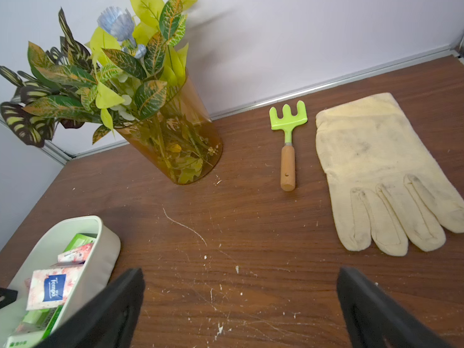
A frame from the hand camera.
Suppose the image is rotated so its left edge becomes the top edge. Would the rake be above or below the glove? above
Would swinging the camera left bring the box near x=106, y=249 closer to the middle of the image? yes
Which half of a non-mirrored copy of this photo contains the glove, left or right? right
